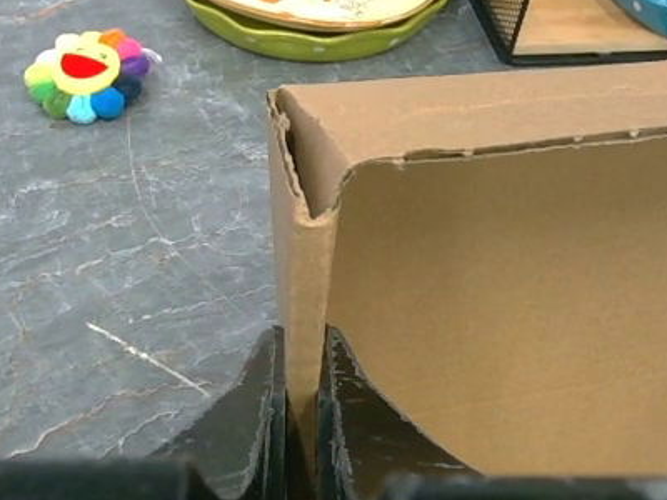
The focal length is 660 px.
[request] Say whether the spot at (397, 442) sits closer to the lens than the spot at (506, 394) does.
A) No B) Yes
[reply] B
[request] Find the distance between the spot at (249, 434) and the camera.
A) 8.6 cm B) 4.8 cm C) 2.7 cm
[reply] A
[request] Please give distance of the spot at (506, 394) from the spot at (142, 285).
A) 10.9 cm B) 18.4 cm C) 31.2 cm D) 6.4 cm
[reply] B
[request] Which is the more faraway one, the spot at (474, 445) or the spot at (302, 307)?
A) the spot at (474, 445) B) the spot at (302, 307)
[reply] A
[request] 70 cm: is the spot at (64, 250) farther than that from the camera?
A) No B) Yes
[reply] A
